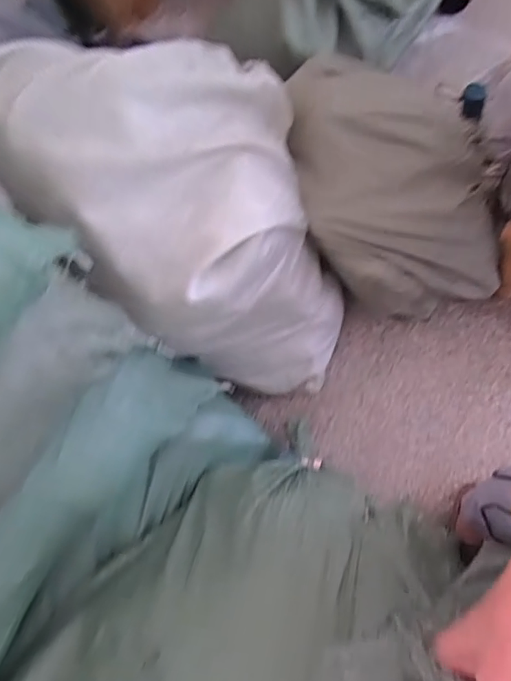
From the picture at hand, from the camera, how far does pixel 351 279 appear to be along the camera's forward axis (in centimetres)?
116.1

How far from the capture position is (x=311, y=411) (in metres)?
1.373

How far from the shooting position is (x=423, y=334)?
4.515 ft

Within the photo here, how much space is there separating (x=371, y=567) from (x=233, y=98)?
0.919 meters

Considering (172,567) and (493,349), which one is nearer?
(172,567)

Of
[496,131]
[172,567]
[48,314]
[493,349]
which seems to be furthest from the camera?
[496,131]

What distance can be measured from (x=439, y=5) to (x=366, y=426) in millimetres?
2196

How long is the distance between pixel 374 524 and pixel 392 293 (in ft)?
1.721

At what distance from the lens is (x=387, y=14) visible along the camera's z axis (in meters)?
1.699

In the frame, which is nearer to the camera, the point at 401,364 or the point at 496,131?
the point at 401,364

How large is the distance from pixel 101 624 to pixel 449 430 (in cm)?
86.5

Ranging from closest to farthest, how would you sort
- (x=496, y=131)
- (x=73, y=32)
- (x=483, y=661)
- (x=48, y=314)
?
(x=483, y=661) < (x=48, y=314) < (x=496, y=131) < (x=73, y=32)

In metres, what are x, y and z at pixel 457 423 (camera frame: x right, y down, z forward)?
(0.541, 0.219, 1.264)

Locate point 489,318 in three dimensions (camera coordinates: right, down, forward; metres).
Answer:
(0.686, -0.064, 1.371)

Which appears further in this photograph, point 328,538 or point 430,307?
point 430,307

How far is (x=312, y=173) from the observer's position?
43.50 inches

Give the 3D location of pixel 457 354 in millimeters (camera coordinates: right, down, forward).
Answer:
(570, 39, 1333)

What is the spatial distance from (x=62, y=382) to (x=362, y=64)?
129.5cm

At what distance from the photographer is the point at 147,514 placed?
1.105 m

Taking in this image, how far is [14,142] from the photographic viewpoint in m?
0.857

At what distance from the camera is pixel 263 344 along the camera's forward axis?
1.203m

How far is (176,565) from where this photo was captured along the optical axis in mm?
947

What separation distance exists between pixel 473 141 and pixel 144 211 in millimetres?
852
